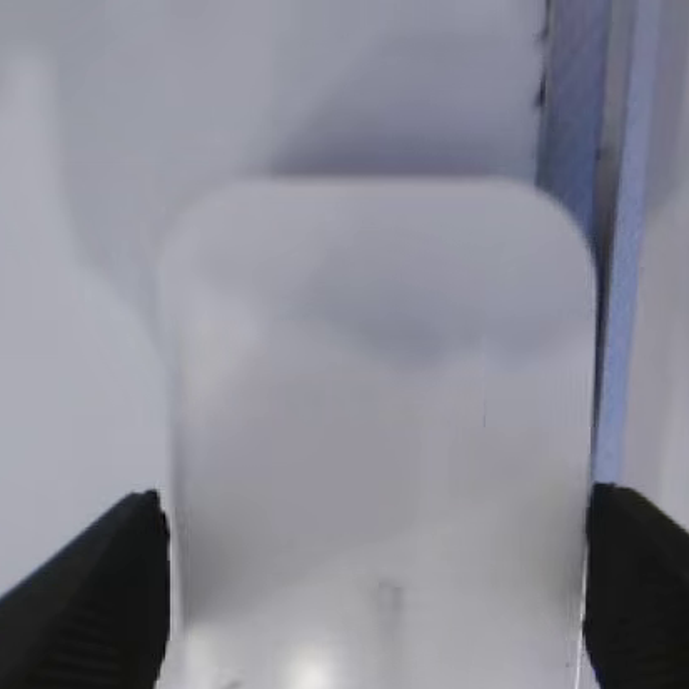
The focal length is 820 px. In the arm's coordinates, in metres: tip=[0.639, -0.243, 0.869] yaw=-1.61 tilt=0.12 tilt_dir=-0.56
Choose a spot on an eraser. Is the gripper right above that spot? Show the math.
Eraser: pixel (379, 369)
Where the gripper would land: (373, 534)
Error right in the picture ≈ 0.001 m
Error up in the picture ≈ 0.025 m
Picture right, in the arm's axes = (cos(yaw), sin(yaw)) = (cos(-1.61), sin(-1.61)) = (-0.039, -0.999)
Picture up, in the arm's axes = (-sin(yaw), cos(yaw)) = (0.999, -0.039)
Move = error right · picture right + error up · picture up = 0.001 · (-0.039, -0.999) + 0.025 · (0.999, -0.039) = (0.025, -0.002) m
Goal = tip + move = (0.639, -0.243) + (0.025, -0.002) = (0.664, -0.245) m
Distance to move = √(0.025² + (-0.002)²) = 0.025 m
Lined up (within 0.02 m)? 0.025 ≥ 0.02, so no
